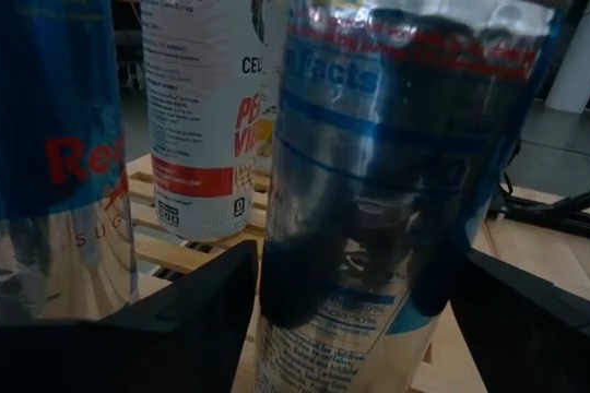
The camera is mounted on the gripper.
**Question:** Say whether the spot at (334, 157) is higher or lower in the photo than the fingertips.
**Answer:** Higher

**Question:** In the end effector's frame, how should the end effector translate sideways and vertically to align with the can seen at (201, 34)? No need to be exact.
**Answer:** Left: 6 cm and up: 7 cm

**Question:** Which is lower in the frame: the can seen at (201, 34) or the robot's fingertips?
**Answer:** The robot's fingertips

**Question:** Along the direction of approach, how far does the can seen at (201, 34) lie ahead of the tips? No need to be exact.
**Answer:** 7 cm

